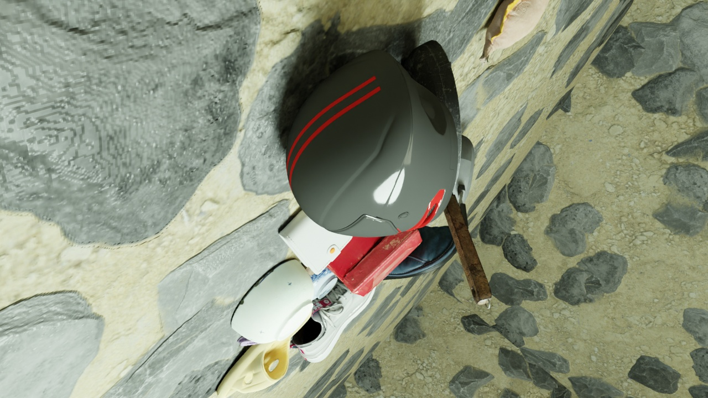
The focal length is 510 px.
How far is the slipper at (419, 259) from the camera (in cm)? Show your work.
Opposite edges: (385, 277), (456, 250)
Physical span across the line of sight ≈ 14.7 cm
Apparent span = √((456 − 385)² + (277 − 250)²) = 76 px
Distance from the camera = focal length × physical span ÷ apparent span = 510 × 14.7 ÷ 76 = 98.6 cm
